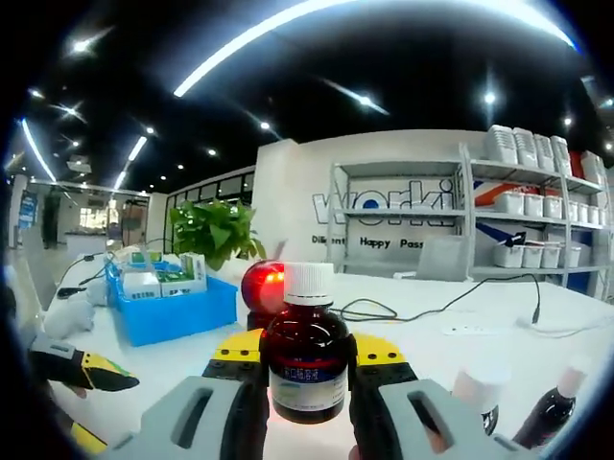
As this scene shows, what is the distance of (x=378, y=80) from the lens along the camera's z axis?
6.028 ft

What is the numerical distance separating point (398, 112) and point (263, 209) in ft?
8.457

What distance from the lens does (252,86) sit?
2084 mm

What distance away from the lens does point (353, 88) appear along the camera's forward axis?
2.076m

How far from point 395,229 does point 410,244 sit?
0.270 meters

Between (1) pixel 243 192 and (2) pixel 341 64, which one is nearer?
(2) pixel 341 64

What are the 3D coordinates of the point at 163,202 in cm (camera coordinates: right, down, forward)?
(-493.7, -109.2, 519.7)

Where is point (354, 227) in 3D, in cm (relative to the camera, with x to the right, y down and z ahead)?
(52.2, -11.4, 267.0)

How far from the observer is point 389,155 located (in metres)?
2.507

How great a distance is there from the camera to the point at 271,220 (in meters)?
3.104

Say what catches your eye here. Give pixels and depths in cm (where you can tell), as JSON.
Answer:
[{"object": "green potted plant", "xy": [216, 235], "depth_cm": 53.6}, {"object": "dark brown glass medicine bottle", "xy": [307, 359]}]

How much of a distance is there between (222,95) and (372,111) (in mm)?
2206

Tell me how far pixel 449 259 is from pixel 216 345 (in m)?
1.769

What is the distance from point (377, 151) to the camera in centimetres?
259.3

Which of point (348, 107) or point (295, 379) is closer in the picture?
point (295, 379)

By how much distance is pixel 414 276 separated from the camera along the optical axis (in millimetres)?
1531

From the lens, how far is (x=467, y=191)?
1.525 meters

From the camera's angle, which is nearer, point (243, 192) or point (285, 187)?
point (285, 187)
